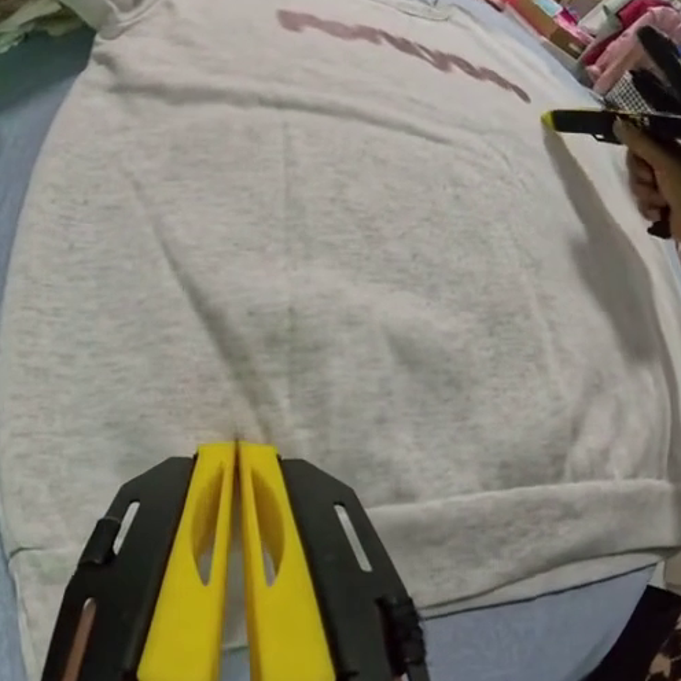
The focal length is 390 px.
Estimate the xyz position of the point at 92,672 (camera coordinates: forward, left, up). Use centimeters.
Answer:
(3.8, 3.9, -5.3)

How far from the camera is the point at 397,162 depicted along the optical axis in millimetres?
267

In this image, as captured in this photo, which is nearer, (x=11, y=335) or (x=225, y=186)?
(x=11, y=335)

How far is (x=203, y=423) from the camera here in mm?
155

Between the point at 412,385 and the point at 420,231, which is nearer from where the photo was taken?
the point at 412,385

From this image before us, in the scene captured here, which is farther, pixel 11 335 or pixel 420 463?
pixel 420 463

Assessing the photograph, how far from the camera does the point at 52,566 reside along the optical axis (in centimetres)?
9.8

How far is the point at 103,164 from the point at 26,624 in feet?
0.79

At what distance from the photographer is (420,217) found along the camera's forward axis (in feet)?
0.82

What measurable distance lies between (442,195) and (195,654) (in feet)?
0.94

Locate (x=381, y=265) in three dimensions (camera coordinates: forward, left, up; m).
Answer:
(0.222, -0.023, 0.042)

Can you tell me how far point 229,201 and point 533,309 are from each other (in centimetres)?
20.0

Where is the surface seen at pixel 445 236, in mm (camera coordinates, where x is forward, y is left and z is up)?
(251, -68, 67)

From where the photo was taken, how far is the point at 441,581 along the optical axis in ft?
0.54

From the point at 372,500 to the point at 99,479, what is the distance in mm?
123

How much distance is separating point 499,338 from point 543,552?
126 mm

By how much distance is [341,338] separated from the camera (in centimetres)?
19.3

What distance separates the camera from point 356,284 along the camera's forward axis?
210 mm

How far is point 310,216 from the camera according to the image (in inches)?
8.65

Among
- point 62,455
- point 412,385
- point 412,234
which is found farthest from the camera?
point 412,234

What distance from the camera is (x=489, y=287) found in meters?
0.25

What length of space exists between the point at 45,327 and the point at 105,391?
0.04 metres

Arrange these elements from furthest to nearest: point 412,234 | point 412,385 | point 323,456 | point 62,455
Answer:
point 412,234
point 412,385
point 323,456
point 62,455
